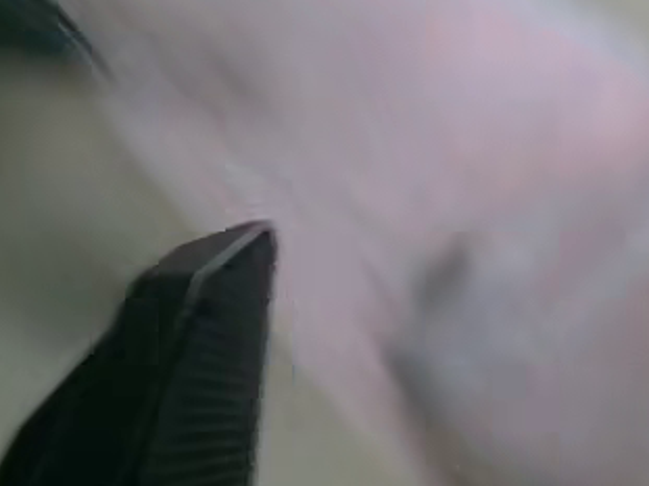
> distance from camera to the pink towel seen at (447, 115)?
Maybe 20.8 cm.
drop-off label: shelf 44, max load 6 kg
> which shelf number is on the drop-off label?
The label says shelf 44.
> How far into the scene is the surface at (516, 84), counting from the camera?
Close to 20.9 cm.
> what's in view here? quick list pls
gripper fingers, crumpled pinkish fabric, pale surface
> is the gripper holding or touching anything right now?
Nothing is clearly held between the fingers, and the blur makes it hard to tell if the tip is touching the fabric.
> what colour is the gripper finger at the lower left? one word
Black
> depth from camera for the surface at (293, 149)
21.0 cm.
